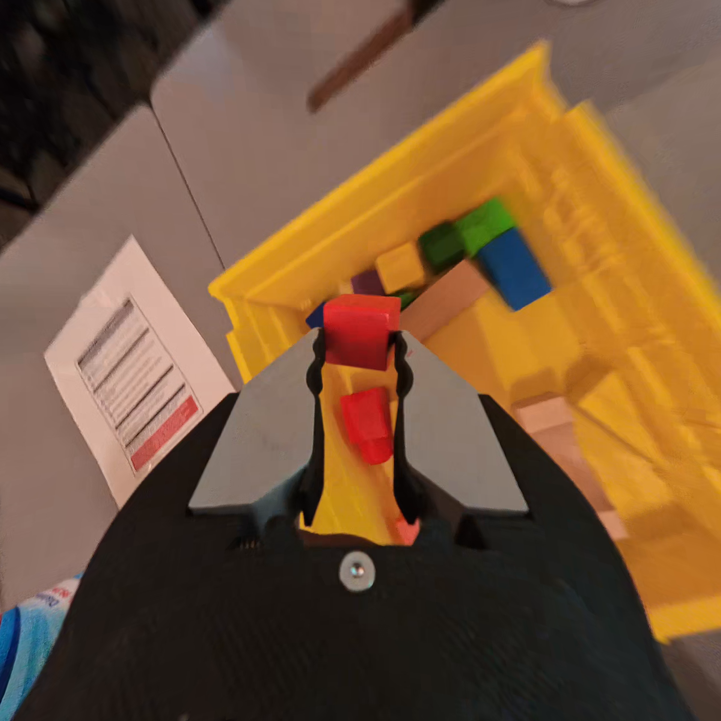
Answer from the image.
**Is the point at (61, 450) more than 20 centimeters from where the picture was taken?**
Yes

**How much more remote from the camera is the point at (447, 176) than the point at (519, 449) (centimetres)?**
11.2 centimeters

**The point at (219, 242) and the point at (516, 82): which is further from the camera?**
The point at (219, 242)

